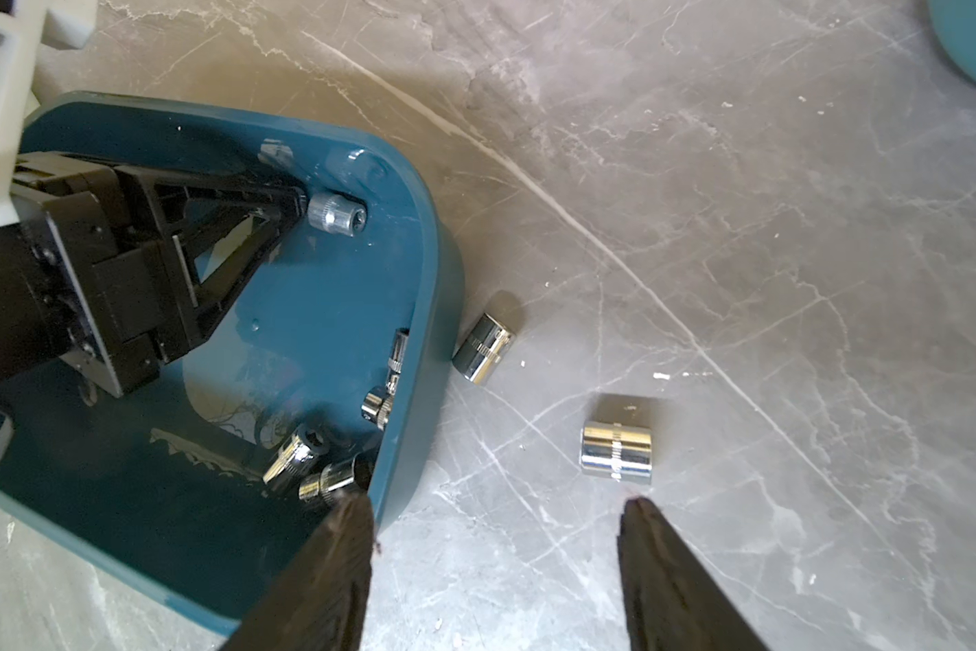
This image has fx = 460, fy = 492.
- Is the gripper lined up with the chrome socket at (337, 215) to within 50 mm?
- no
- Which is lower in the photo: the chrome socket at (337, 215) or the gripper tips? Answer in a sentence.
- In the photo, the gripper tips appear lower than the chrome socket at (337, 215).
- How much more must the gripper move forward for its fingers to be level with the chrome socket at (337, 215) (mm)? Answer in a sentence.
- The approach depth from the fingertips to the chrome socket at (337, 215) is about 149 mm.
